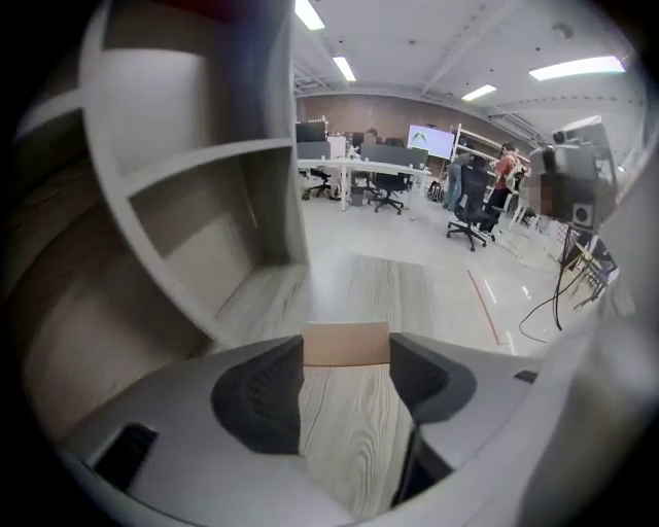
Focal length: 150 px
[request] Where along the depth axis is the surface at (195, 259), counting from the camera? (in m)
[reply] 0.219
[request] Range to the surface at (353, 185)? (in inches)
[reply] 106.3
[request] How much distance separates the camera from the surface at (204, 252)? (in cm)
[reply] 23.7
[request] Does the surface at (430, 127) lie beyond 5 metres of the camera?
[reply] No
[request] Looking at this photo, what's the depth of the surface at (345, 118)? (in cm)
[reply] 323.9
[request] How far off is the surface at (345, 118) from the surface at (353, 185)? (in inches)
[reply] 94.3
